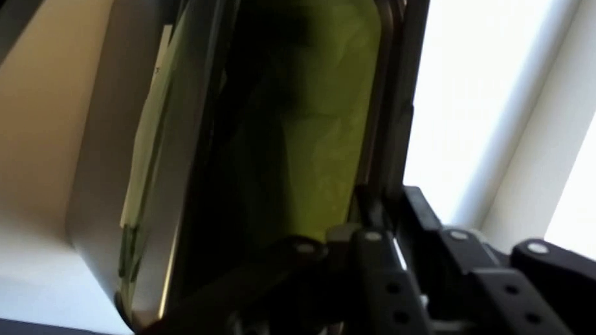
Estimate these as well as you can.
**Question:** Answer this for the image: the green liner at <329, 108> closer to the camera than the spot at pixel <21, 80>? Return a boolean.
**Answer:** true

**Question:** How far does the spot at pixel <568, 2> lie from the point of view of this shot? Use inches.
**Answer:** 33.4 inches

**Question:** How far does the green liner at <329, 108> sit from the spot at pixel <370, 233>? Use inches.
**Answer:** 7.6 inches

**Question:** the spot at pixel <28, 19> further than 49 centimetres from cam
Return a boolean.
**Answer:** false

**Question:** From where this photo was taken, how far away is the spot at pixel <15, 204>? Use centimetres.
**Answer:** 38.2 centimetres

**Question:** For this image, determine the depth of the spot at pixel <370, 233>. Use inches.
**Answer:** 5.0 inches

